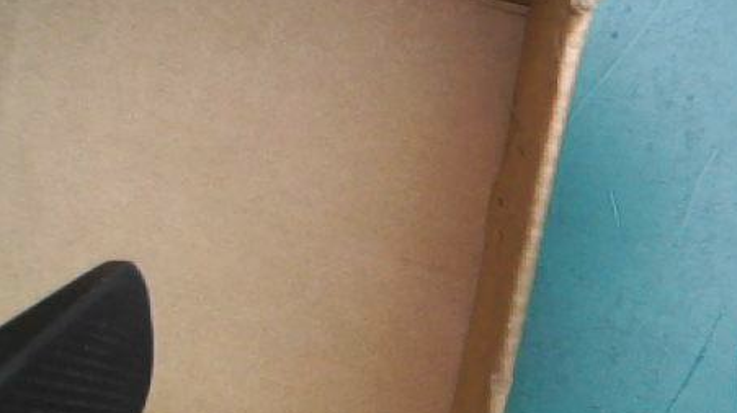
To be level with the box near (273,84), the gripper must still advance 0.158 m.
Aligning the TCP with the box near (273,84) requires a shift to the left.
